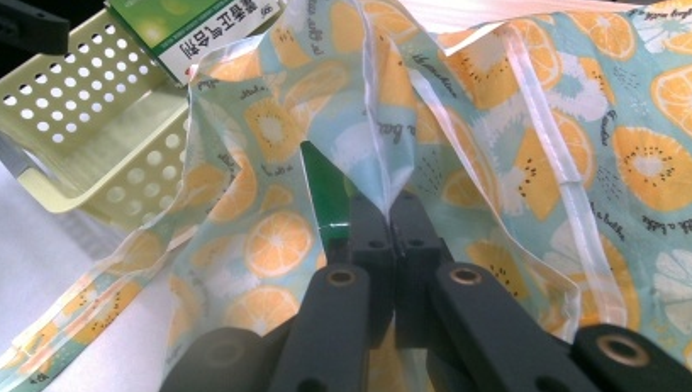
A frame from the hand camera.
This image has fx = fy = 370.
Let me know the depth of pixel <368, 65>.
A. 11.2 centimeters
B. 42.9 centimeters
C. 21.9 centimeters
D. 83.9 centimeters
A
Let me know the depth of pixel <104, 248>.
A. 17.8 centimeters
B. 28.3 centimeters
B
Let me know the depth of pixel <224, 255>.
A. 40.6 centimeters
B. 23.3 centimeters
B
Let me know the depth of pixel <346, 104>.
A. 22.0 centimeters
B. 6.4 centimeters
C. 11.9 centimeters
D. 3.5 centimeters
C
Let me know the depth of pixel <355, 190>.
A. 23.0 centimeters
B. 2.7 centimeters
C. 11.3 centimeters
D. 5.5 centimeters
C
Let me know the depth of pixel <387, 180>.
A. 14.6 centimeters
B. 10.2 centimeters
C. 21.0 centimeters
B
